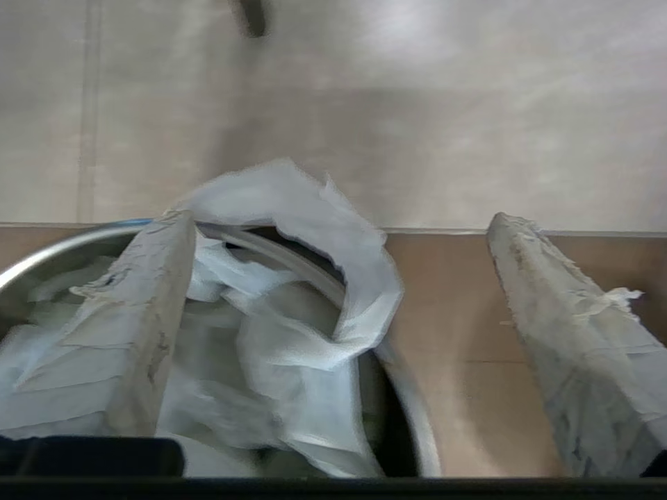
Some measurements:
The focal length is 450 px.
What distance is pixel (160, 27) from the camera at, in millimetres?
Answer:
465 mm
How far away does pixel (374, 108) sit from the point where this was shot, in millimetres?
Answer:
455 mm
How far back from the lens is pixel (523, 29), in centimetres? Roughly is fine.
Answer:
46 cm
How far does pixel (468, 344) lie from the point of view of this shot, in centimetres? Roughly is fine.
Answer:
44 cm
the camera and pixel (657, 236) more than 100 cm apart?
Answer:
No
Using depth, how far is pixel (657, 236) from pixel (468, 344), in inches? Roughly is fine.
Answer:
8 in
